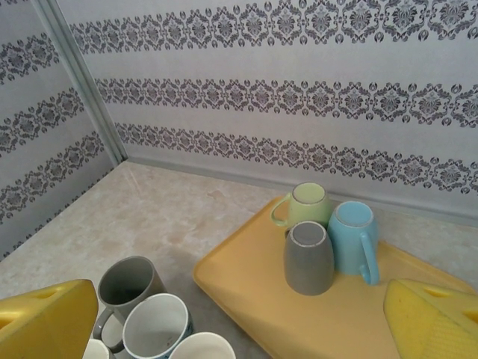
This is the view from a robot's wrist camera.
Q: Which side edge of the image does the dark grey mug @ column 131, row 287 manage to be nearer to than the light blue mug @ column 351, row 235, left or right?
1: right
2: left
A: 2
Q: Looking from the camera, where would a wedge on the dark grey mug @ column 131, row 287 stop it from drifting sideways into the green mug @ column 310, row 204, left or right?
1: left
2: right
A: 2
